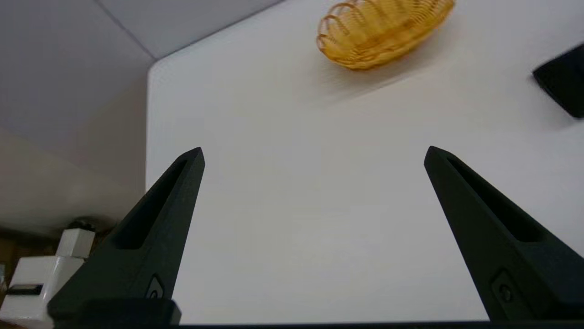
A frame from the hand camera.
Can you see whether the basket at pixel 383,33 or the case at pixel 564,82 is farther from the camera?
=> the basket
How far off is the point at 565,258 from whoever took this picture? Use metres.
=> roughly 0.070 metres
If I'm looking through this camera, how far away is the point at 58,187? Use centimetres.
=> roughly 93.1 centimetres
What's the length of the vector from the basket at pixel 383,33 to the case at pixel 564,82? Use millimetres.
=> roughly 214 millimetres
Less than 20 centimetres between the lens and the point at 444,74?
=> no
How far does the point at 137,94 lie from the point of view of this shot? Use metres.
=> roughly 0.641 metres
